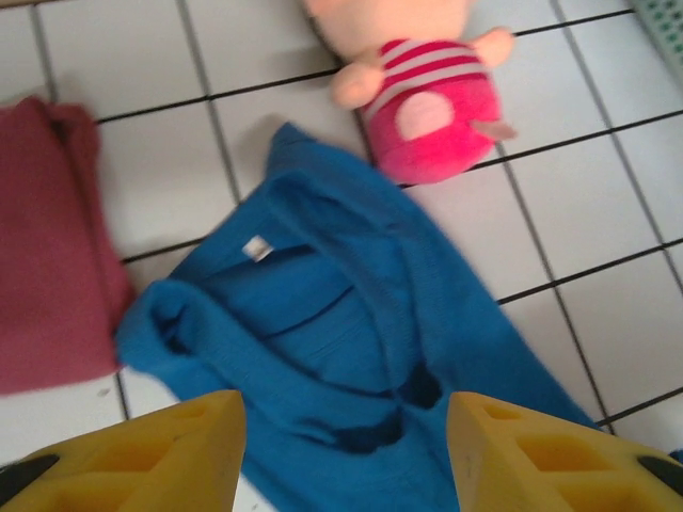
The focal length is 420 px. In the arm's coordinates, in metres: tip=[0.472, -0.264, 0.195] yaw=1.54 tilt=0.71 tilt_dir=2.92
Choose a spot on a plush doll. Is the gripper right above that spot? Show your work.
Plush doll: pixel (427, 96)
Where the gripper would land: (299, 379)
Error right in the picture ~ 0.065 m
Error up in the picture ~ 0.158 m
Picture right, in the arm's axes = (cos(yaw), sin(yaw)) = (cos(1.54), sin(1.54)) = (0.031, 1.000)
Picture up, in the arm's axes = (-sin(yaw), cos(yaw)) = (-1.000, 0.031)
Move = error right * picture right + error up * picture up = 0.065 * (0.031, 1.000) + 0.158 * (-1.000, 0.031) = (-0.156, 0.070) m
Target = tip + move = (0.472, -0.264) + (-0.156, 0.070) = (0.316, -0.194) m
Distance to move = sqrt((-0.156)**2 + 0.070**2) = 0.171 m
Lined up (within 0.02 m)? 0.171 >= 0.02, so no
